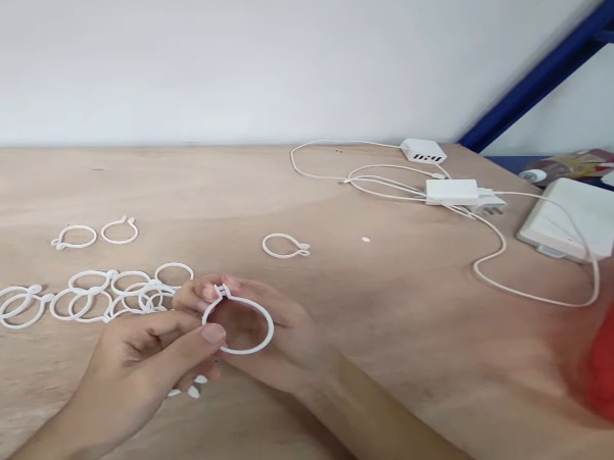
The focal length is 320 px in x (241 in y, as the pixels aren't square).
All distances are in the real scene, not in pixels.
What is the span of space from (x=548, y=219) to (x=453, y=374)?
336 millimetres

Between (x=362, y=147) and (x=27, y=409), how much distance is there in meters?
0.718

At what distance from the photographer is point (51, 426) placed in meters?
0.158

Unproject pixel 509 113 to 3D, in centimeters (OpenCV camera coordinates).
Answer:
(34.2, -29.2, 77.1)

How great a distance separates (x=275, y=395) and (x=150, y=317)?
0.516ft

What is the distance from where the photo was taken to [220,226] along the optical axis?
42.1 centimetres

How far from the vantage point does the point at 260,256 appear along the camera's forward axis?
16.06 inches

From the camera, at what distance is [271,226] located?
1.489ft

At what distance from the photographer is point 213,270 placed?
36.9 centimetres

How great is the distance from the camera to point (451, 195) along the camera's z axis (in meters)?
0.595

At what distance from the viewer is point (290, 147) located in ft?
2.083

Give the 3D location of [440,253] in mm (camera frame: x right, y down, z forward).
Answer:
(149, 34, 517)

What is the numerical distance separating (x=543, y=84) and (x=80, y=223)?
0.831 meters

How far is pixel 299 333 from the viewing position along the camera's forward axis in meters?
0.237

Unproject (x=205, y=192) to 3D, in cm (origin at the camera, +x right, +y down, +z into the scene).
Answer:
(-14.2, -7.2, 46.5)

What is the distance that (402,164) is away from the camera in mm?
682

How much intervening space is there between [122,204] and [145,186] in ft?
0.204
